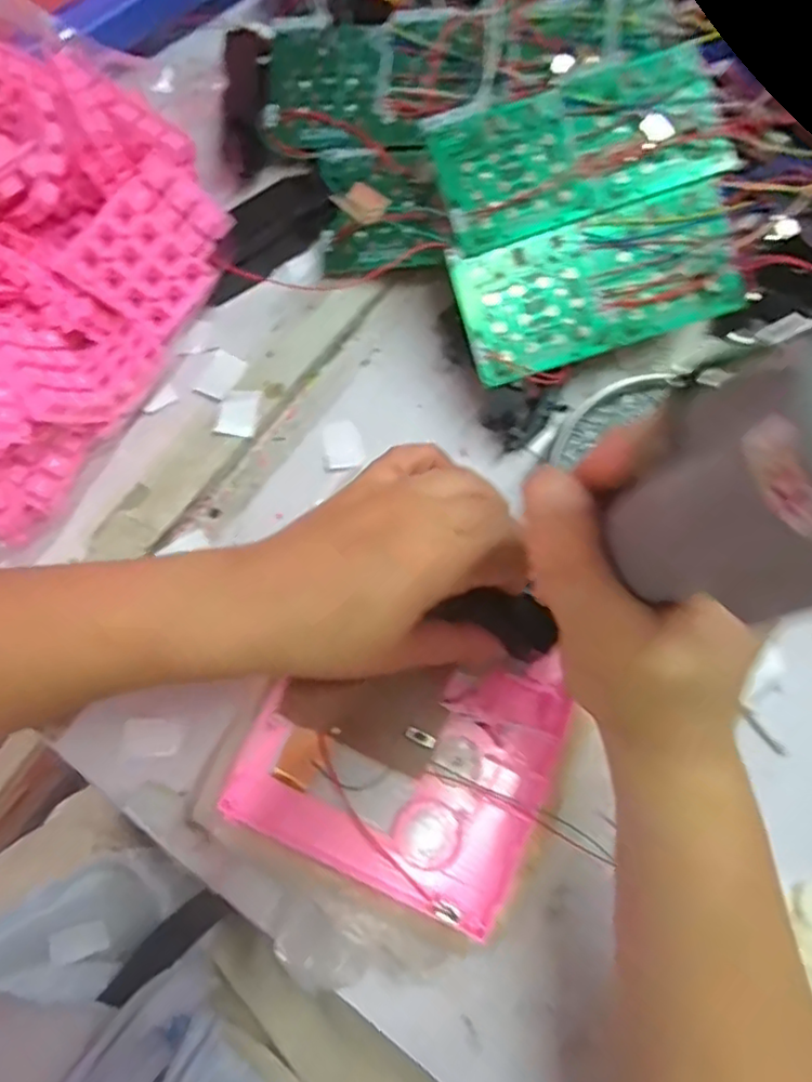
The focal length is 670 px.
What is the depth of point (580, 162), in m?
0.343
